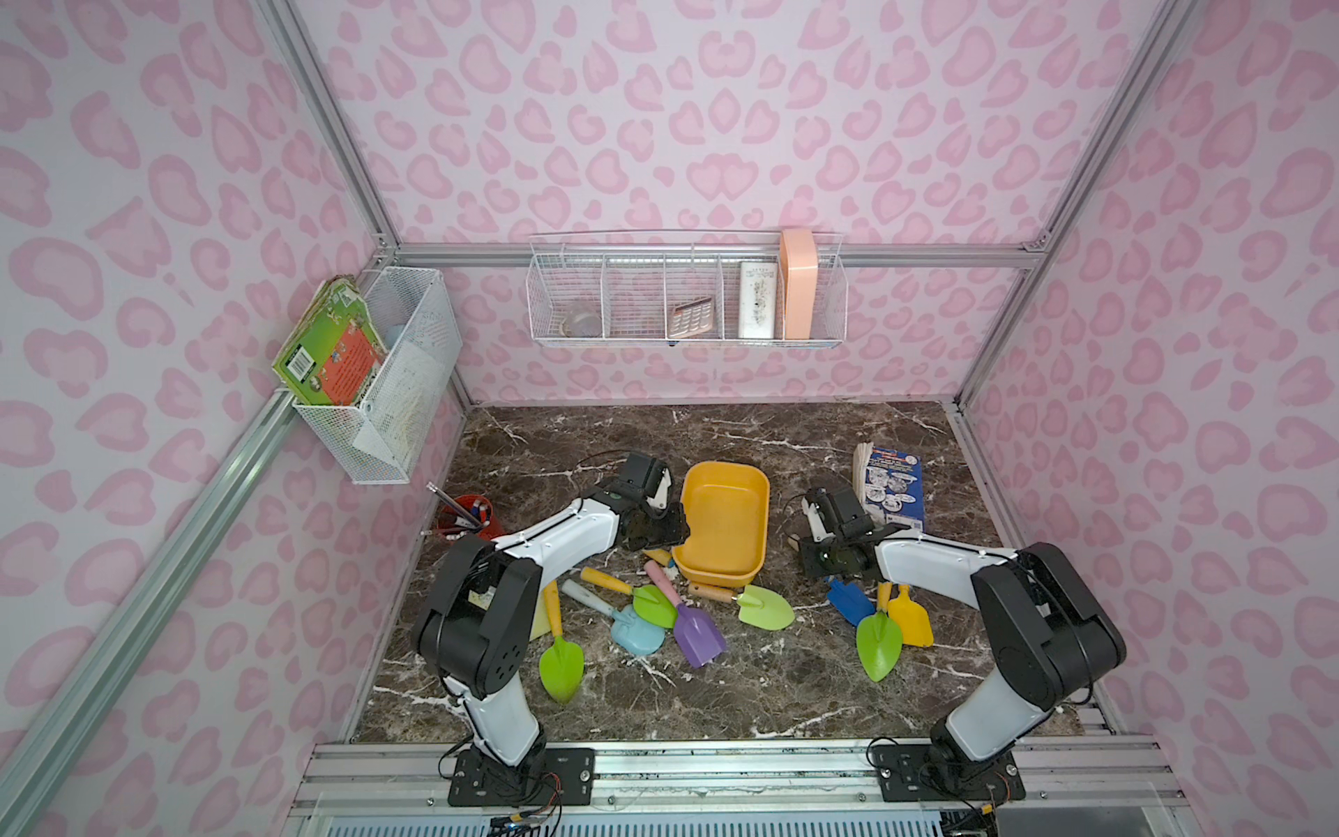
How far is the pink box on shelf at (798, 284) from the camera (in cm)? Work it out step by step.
Real size ≈ 18.4 cm
Edge pixels: (798, 228), (798, 340)
Size in pixels = 340 − 228 = 112 px
Focal length ≈ 520 px
Depth = focal length × real size ÷ size in pixels = 520 × 18.4 ÷ 112 = 85.4 cm
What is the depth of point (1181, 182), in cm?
73.2
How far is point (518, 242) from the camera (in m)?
0.96
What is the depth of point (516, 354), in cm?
117.4
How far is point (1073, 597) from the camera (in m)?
0.49
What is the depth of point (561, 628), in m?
0.88
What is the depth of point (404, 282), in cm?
100.4
